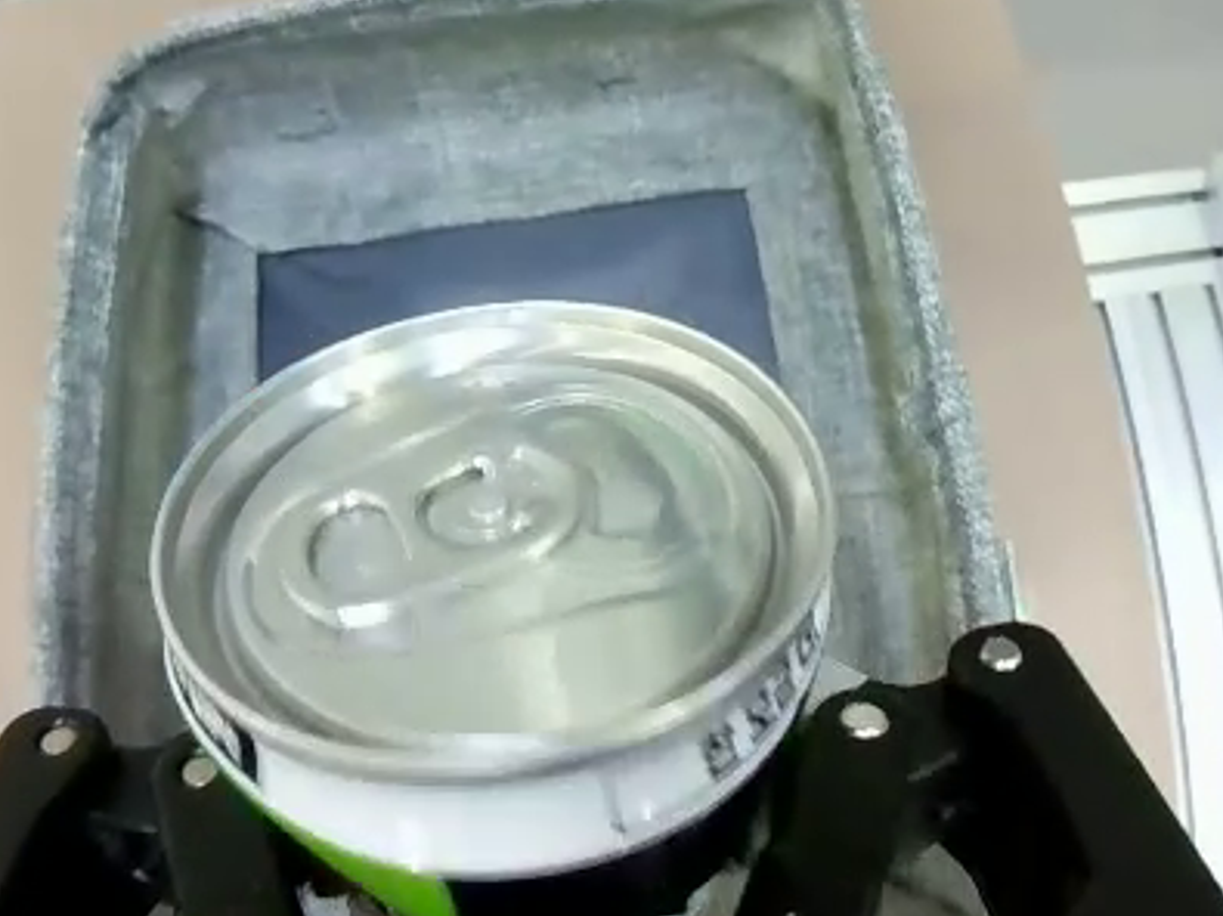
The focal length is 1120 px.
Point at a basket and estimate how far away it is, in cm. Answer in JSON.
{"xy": [106, 570], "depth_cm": 27.9}
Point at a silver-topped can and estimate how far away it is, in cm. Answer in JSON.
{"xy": [493, 614], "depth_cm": 9.2}
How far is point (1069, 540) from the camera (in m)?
0.29
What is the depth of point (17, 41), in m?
0.45
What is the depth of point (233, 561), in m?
0.10
